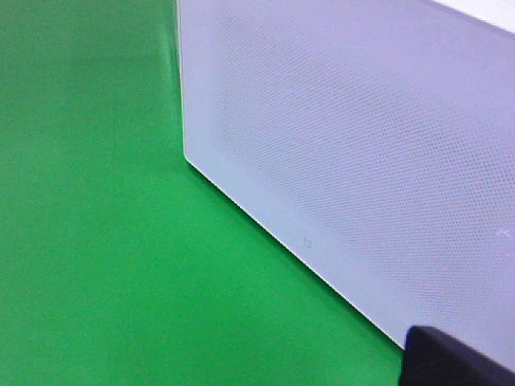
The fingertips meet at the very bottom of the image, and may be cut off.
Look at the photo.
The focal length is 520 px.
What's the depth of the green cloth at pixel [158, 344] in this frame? 16.5 inches
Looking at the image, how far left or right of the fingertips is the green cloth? Left 0.9 inches
